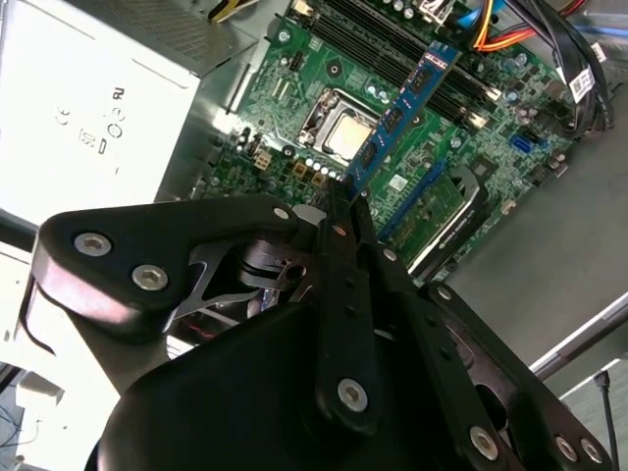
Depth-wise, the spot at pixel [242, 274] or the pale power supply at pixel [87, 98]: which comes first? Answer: the spot at pixel [242, 274]
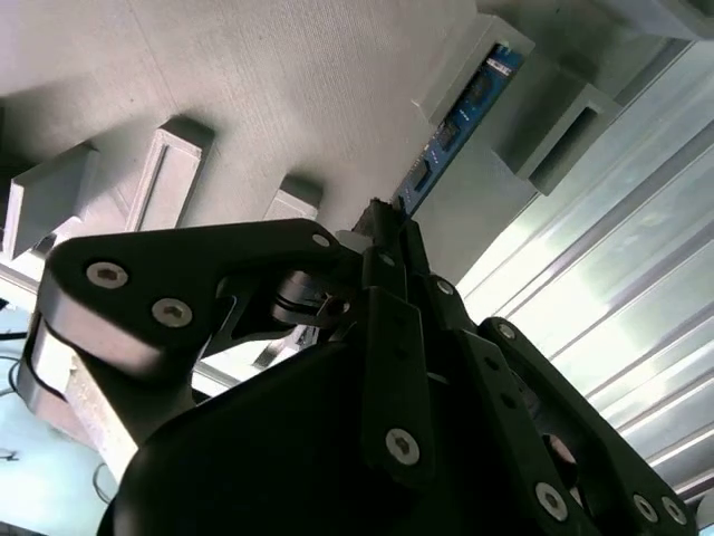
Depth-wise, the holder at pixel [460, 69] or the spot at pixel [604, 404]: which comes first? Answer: the holder at pixel [460, 69]
